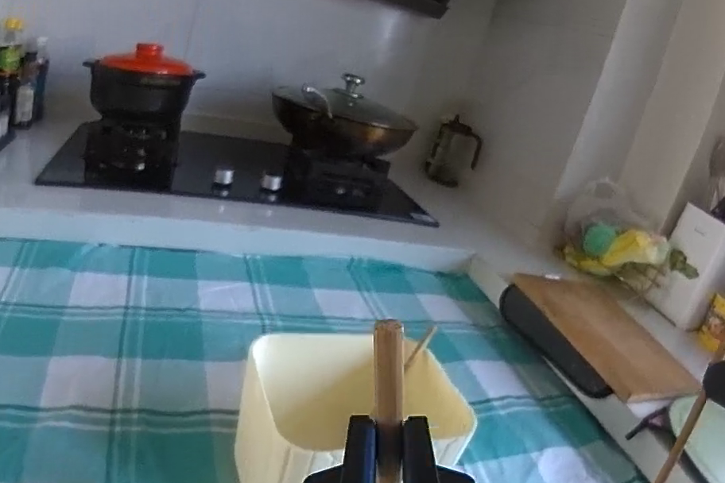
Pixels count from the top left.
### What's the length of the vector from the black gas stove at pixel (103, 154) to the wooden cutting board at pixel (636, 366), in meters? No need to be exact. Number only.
0.96

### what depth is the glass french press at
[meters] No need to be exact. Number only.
1.28

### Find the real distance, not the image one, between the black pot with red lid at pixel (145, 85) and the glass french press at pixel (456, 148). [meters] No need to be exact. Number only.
0.83

